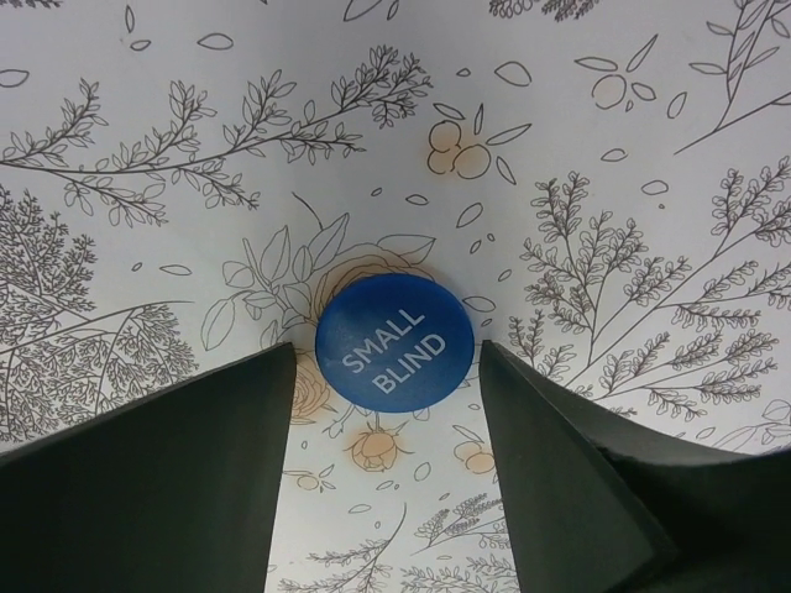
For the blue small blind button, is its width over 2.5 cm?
Yes
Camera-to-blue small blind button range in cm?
14.6 cm
